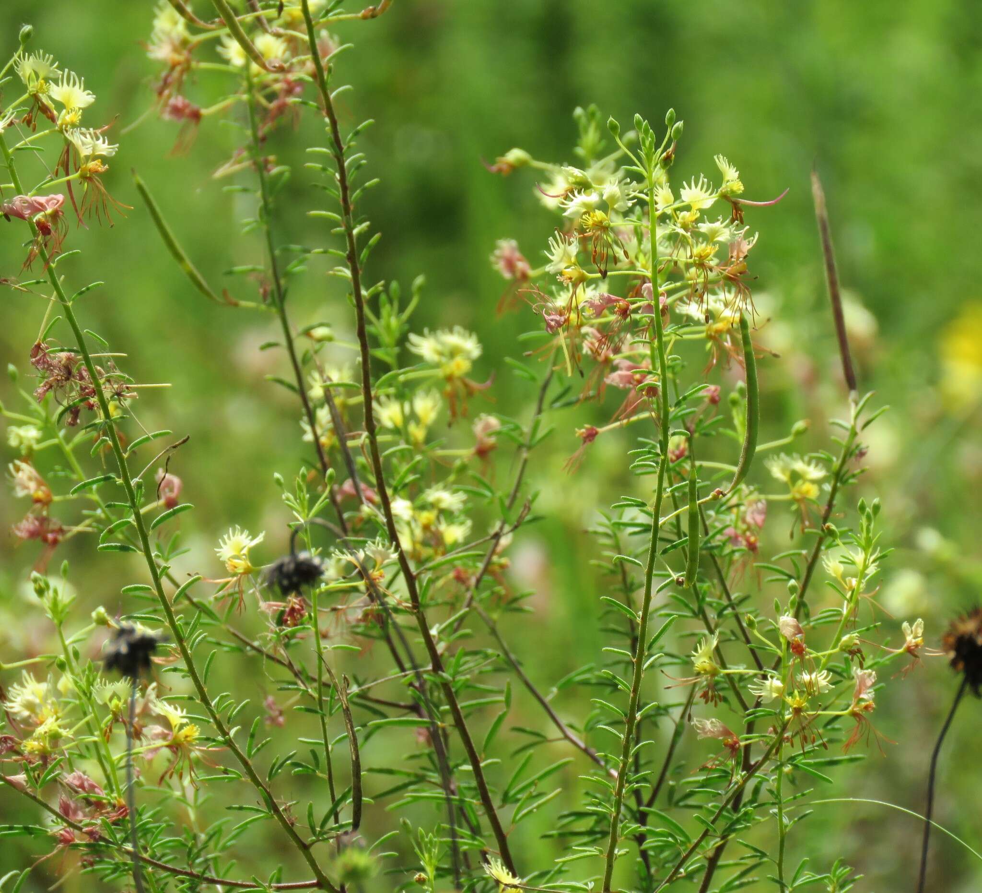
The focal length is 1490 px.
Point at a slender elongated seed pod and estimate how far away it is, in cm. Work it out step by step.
Pixel: (750, 408)
Edges: (730, 492), (744, 314)
Span in the image = sqrt((744 - 730)^2 + (492 - 314)^2) = 179 px
Actual span: about 5.0 cm
Depth = focal length * actual span / span in the image = 1490 * 5.0 / 179 = 41.6 cm
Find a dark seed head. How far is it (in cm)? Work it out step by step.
Pixel: (131, 649)
Edges: (112, 669), (149, 631)
Span in the image = sqrt((149 - 112)^2 + (669 - 631)^2) = 53 px
Actual span: about 1.4 cm
Depth = focal length * actual span / span in the image = 1490 * 1.4 / 53 = 39.4 cm
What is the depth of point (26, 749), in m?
0.459
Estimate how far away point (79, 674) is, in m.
0.487
